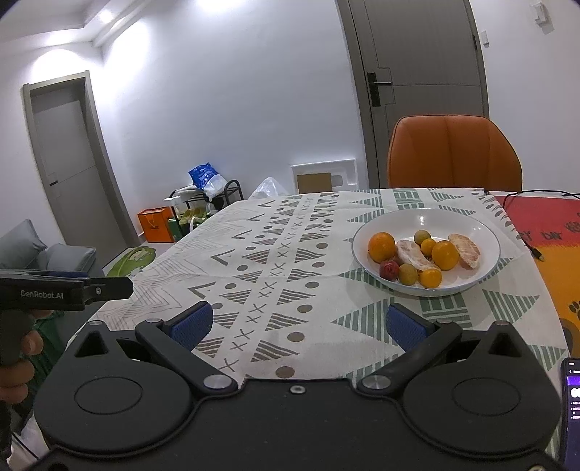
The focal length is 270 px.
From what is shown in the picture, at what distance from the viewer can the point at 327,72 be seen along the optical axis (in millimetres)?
1523

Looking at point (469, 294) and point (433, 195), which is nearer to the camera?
point (469, 294)

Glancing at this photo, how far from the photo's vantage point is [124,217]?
95.99 inches

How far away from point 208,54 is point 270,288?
204.9cm

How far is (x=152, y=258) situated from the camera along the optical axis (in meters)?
2.273

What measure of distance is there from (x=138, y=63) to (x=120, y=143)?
0.876 metres

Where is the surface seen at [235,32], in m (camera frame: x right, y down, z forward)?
(-0.451, -1.507, 1.504)

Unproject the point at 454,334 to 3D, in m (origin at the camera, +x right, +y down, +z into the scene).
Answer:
(0.052, 0.031, 0.074)

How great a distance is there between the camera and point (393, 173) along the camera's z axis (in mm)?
751

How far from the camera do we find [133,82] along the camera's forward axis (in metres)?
1.893

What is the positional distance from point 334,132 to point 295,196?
1223 millimetres

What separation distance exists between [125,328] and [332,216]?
428 millimetres

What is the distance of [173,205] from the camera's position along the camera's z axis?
2.089 meters

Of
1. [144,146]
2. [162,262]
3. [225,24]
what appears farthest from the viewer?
[144,146]

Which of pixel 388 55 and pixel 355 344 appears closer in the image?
pixel 355 344

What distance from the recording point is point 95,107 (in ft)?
6.334

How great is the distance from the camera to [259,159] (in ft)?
6.471
